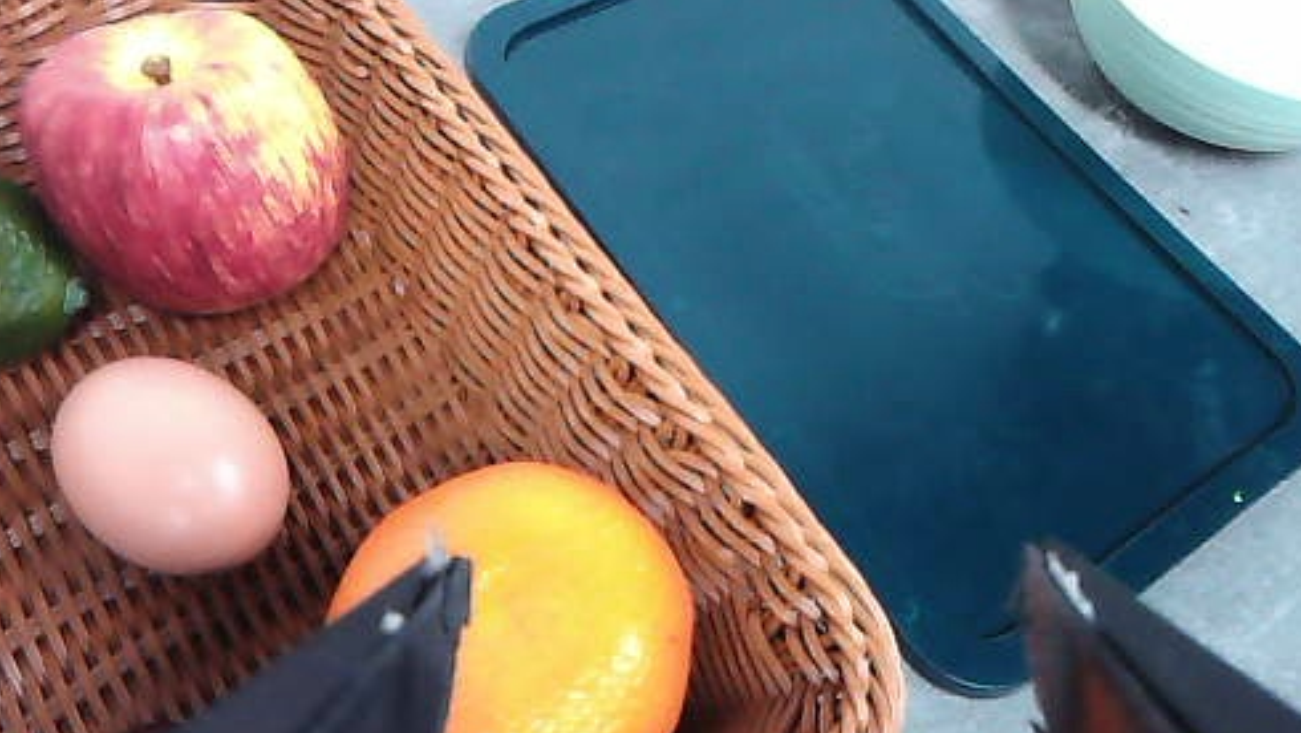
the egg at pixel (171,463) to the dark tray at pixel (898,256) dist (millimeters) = 215
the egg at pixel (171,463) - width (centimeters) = 6
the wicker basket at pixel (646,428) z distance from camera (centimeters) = 28
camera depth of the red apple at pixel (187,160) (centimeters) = 28
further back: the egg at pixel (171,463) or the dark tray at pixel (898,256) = dark tray
